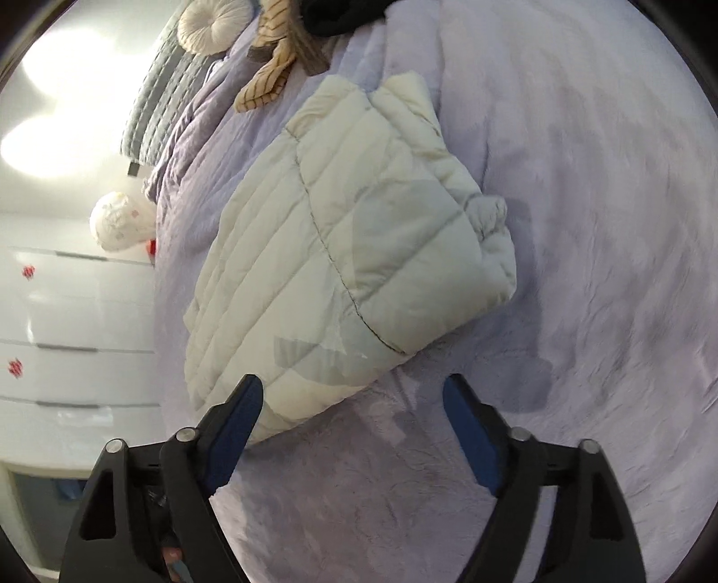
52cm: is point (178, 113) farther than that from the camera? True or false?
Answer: true
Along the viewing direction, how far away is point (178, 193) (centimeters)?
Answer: about 100.8cm
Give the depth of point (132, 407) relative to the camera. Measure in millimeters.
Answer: about 1285mm
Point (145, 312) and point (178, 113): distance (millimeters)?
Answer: about 1481mm
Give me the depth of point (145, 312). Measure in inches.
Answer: about 66.9in
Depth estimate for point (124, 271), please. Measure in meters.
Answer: about 1.645m
